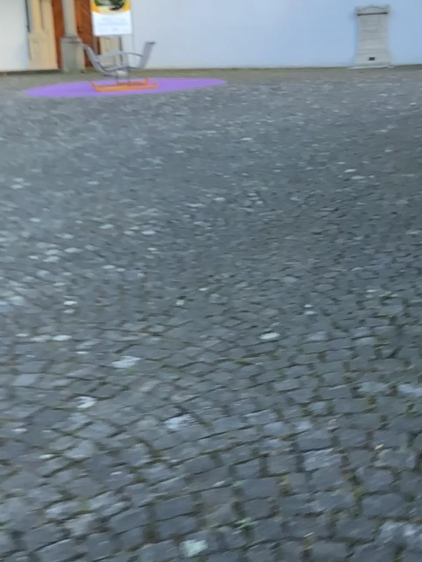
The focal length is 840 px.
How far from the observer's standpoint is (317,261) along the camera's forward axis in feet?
13.9

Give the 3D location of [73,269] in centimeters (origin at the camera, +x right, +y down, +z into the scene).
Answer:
(-71, -6, 443)

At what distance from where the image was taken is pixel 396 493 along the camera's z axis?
2163 millimetres

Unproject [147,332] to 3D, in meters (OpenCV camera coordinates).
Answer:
(-0.25, 0.21, 3.45)

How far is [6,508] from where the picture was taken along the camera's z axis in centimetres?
225

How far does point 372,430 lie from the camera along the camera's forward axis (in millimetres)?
2486

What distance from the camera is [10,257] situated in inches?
187

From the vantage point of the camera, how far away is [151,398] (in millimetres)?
2827

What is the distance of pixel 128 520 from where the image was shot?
2.14 metres

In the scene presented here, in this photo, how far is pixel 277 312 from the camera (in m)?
3.55

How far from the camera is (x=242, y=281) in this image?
159 inches

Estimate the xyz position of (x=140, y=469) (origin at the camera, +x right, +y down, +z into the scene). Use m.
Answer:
(-0.19, 0.52, 2.39)
